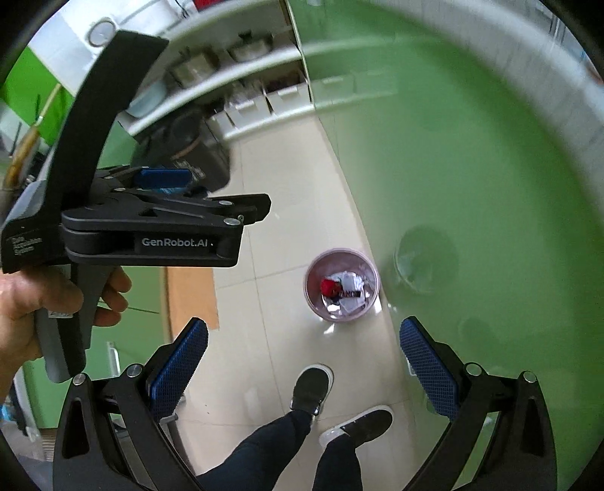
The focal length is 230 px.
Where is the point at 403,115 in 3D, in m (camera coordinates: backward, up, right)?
(-0.225, 0.171, 0.120)

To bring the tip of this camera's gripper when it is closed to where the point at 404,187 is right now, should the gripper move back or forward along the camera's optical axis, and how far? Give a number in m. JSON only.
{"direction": "forward", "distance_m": 0.191}

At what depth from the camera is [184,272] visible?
985 mm

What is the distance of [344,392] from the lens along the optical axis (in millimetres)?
711

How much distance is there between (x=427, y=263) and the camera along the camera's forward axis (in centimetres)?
31.5

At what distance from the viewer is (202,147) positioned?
0.813 metres

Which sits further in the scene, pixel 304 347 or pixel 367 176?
pixel 304 347

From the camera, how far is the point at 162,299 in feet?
3.073

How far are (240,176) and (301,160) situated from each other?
315mm

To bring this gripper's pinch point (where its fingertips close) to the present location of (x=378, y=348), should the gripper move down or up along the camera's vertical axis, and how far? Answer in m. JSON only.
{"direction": "down", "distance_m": 0.282}

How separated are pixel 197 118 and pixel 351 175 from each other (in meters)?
0.696

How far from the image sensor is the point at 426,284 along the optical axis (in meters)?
0.342

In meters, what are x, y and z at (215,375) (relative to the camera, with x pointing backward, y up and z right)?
(-0.820, -0.492, -0.366)

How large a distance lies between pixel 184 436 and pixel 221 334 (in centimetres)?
61.1

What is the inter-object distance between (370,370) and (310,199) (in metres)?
0.710

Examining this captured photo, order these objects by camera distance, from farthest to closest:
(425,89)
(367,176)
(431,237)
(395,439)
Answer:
(395,439)
(367,176)
(431,237)
(425,89)

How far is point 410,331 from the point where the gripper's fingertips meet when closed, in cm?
5.9

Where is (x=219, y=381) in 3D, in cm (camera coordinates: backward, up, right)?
(-81.0, -51.2, -34.6)

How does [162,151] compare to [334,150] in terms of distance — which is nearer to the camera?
[162,151]

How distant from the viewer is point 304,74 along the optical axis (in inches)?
36.78

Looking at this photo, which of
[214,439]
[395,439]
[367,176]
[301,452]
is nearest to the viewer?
[367,176]

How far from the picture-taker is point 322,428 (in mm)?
681

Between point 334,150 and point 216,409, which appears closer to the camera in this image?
point 216,409

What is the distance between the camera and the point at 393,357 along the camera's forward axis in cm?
71.3

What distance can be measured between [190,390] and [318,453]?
60.6 cm

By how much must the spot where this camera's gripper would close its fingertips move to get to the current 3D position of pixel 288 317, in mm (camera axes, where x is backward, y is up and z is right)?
(-704, -186, -58)

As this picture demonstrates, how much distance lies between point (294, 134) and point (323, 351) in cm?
103.1
